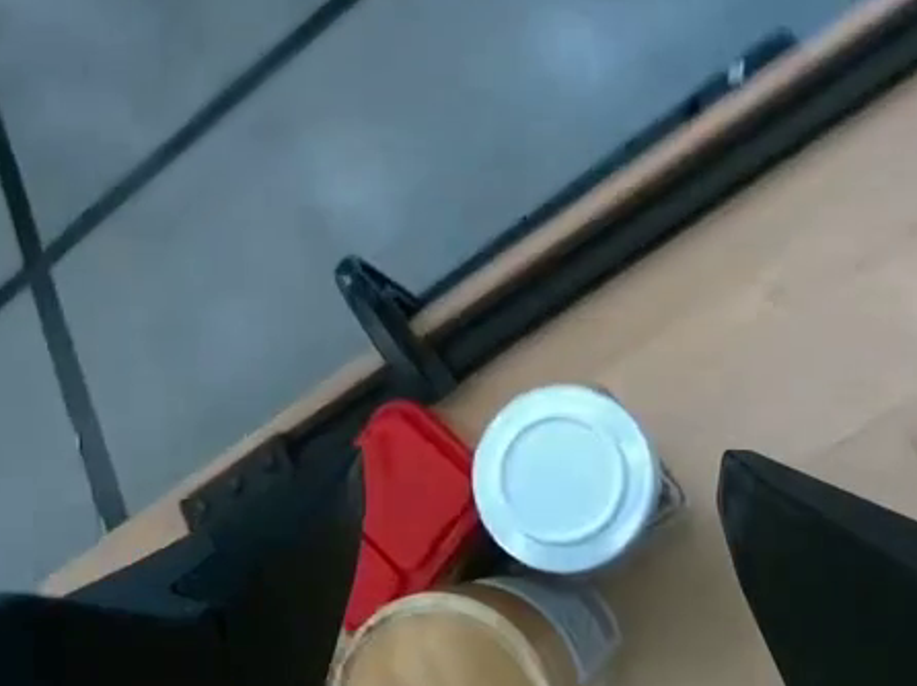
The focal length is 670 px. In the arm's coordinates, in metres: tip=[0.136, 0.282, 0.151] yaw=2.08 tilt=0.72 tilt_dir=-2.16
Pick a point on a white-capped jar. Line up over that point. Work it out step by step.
White-capped jar: at (566, 479)
Going straight down, the gripper lands at: (591, 503)
Error right in the image ~ -0.005 m
Error up in the image ~ 0.006 m
Image right, in the arm's axes = (cos(yaw), sin(yaw)) = (cos(2.08), sin(2.08)) = (-0.487, 0.873)
Image up, in the arm's axes = (-sin(yaw), cos(yaw)) = (-0.873, -0.487)
Move = error right * image right + error up * image up = -0.005 * (-0.487, 0.873) + 0.006 * (-0.873, -0.487) = (-0.003, -0.007) m
Goal = tip + move = (0.136, 0.282) + (-0.003, -0.007) = (0.133, 0.275) m
Distance to move = sqrt((-0.003)**2 + (-0.007)**2) = 0.008 m
Lined up before the move (within 0.02 m)? 0.008 < 0.02, so yes
